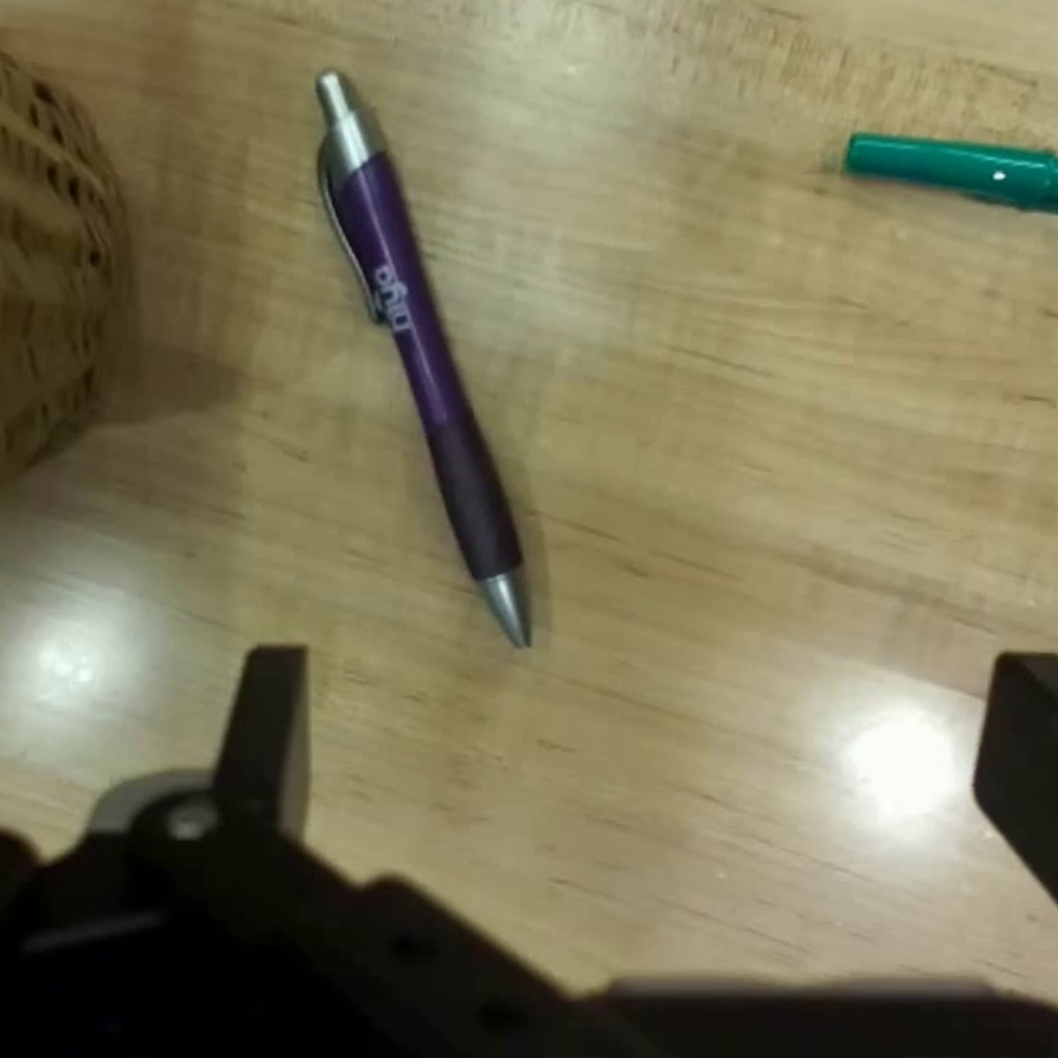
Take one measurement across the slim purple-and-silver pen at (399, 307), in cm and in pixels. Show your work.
Actual size ≈ 13.6 cm
Edge pixels: (321, 75), (514, 644)
Apparent size = sqrt((514 - 321)^2 + (644 - 75)^2) = 601 px
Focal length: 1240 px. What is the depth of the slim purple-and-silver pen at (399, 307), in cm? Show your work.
Distance from the camera = focal length * actual size / apparent size = 1240 * 13.6 / 601 = 28.1 cm
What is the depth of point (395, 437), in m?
0.298
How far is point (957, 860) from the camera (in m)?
0.299
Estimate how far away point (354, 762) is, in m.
0.322
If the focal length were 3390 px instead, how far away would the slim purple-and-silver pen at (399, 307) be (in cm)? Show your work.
Distance from the camera = focal length * actual size / apparent size = 3390 * 13.6 / 601 = 76.7 cm
